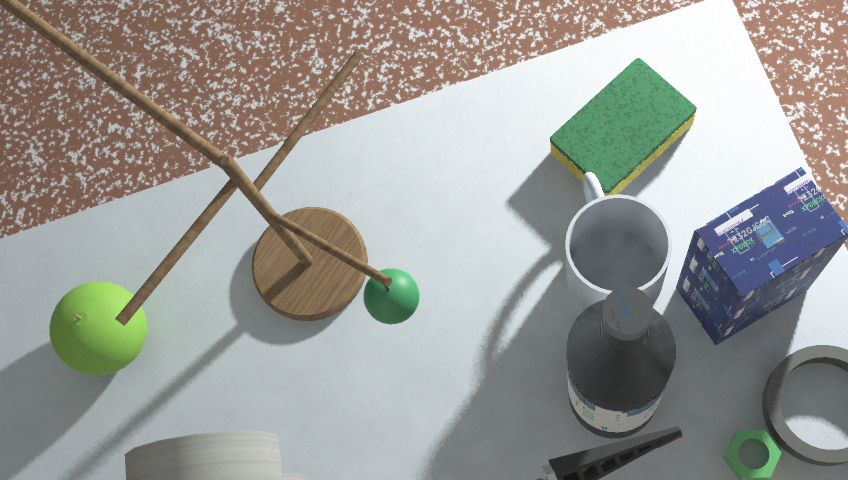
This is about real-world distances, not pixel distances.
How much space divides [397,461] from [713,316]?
0.296 m

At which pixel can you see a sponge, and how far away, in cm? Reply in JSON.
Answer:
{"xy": [623, 128], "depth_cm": 98.2}

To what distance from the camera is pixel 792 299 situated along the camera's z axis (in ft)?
3.117

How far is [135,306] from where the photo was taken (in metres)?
0.771

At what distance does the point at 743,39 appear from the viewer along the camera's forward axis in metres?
1.029

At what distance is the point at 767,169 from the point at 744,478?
279mm

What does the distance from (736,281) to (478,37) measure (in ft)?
4.432

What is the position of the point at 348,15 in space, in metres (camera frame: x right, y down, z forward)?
(-0.146, -0.435, 2.128)

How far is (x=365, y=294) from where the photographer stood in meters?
0.827

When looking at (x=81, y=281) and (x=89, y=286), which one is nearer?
(x=89, y=286)

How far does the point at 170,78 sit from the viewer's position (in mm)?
2138

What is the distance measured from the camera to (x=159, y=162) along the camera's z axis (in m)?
2.086

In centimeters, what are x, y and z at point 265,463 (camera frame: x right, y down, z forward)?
(-8.9, 12.6, 61.9)

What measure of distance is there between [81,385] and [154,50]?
127.4cm

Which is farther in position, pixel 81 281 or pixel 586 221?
pixel 81 281

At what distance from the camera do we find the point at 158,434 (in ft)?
3.246

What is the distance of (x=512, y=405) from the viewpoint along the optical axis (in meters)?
0.955

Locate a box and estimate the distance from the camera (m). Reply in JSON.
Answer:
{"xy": [759, 255], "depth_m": 0.799}

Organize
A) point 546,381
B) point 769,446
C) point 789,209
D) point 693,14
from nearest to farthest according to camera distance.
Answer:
1. point 789,209
2. point 769,446
3. point 546,381
4. point 693,14
